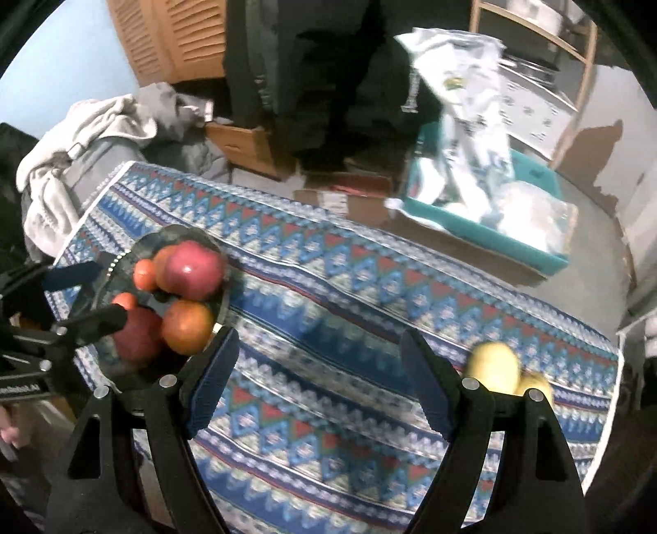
Operator: Report the depth value at the surface at (113, 329).
Robot: 0.111 m
Operator: Does the surface at (496, 93) sit beyond the 0.2 m mark from the camera? Yes or no?
Robot: yes
Operator: Between the surface at (496, 93) and the surface at (315, 66), how far is it?
Robot: 0.346 m
Operator: The surface at (121, 275) nearer to the lens than the surface at (396, 351)? Yes or no?
Robot: no
Operator: Given 0.56 m, is the surface at (243, 315) nearer the camera than that? Yes or no?
Robot: yes
Operator: Find the distance between the surface at (243, 315) and the surface at (396, 351).
Robot: 0.178 m
Operator: Could you estimate how far the surface at (315, 66) is from the camera?
Robot: 0.342 m
